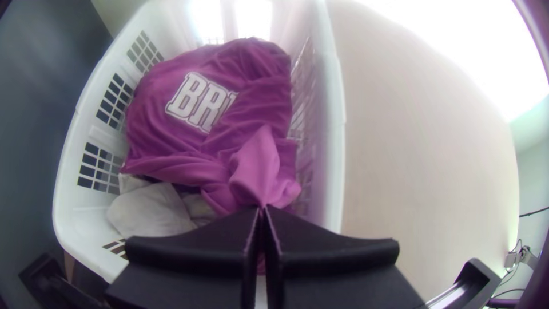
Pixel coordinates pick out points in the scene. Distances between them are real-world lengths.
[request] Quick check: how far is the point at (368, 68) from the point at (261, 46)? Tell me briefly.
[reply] Roughly 22.9 cm in a straight line.
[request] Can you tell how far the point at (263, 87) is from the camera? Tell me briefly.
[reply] Looks like 33.7 cm.
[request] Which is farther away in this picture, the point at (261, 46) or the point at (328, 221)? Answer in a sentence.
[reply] The point at (261, 46) is farther.
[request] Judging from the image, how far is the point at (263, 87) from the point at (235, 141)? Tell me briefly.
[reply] Looks like 11.9 cm.
